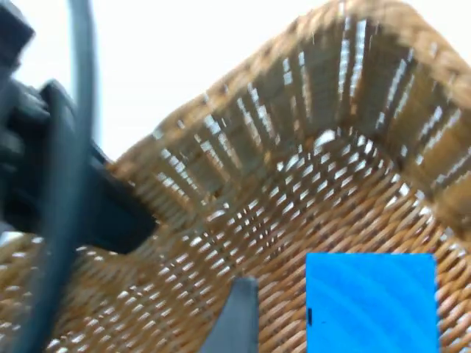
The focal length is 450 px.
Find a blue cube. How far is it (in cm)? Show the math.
Pixel: (372, 304)
Opposite edges: (306, 303), (437, 303)
Apparent size = 437 − 306 = 131 px
Real size ≈ 4.1 cm
Distance from the camera = focal length × real size / apparent size = 450 × 4.1 / 131 = 14.1 cm
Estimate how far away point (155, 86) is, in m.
0.381
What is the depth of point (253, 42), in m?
0.375
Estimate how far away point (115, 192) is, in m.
0.191
